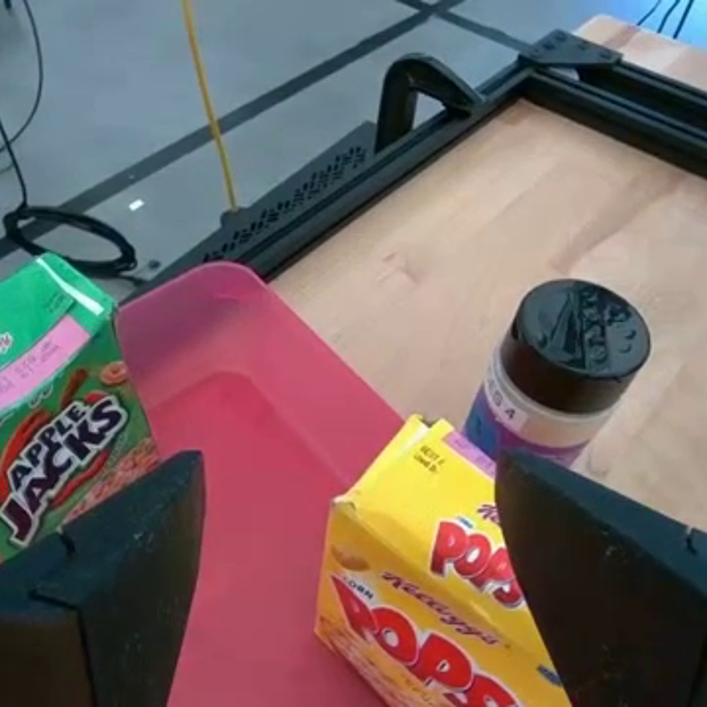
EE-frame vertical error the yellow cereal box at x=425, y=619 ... down: 6.8 centimeters
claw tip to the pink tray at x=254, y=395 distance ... 21.5 centimeters
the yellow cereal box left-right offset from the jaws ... right: 2.6 centimeters
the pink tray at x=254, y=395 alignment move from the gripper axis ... left: 2.8 centimeters; down: 7.1 centimeters
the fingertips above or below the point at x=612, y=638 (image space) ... above
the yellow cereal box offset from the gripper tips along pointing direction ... 4.0 centimeters
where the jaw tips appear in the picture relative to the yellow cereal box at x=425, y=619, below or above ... above
